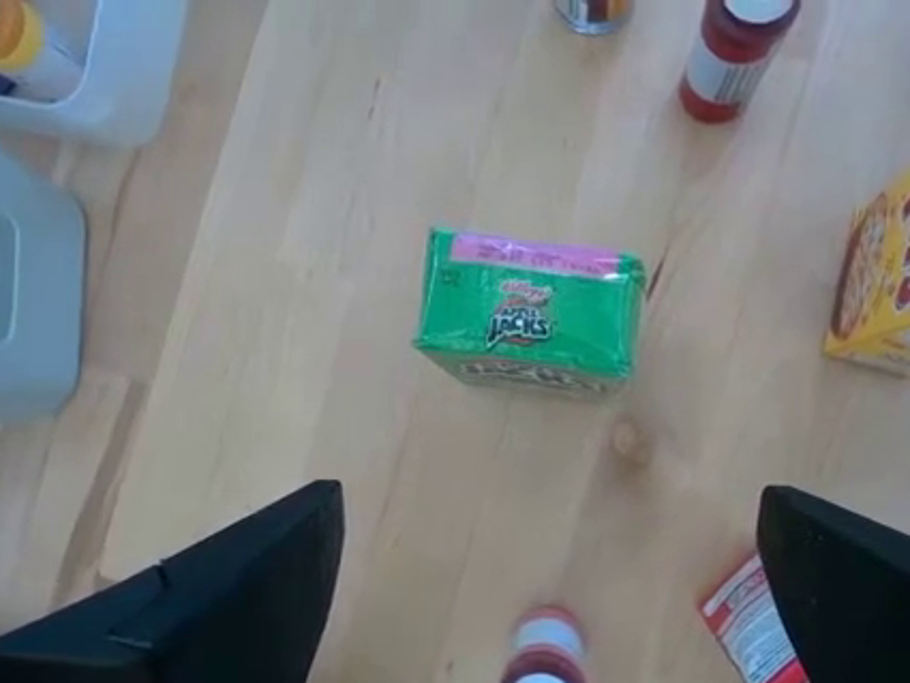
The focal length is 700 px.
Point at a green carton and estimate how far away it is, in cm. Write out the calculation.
Pixel: (527, 302)
Edge pixels: (423, 302), (637, 328)
Apparent span = sqrt((637 - 423)^2 + (328 - 302)^2) = 216 px
True span ≈ 7.0 cm
Distance from the camera = focal length * true span / apparent span = 700 * 7.0 / 216 = 22.7 cm
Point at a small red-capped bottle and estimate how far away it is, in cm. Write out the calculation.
Pixel: (726, 88)
Edge pixels: (695, 42), (765, 65)
Apparent span = sqrt((765 - 695)^2 + (65 - 42)^2) = 74 px
True span ≈ 3.0 cm
Distance from the camera = focal length * true span / apparent span = 700 * 3.0 / 74 = 28.4 cm
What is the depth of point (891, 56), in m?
0.328
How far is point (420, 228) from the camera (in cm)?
35.4
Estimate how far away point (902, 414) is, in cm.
32.1
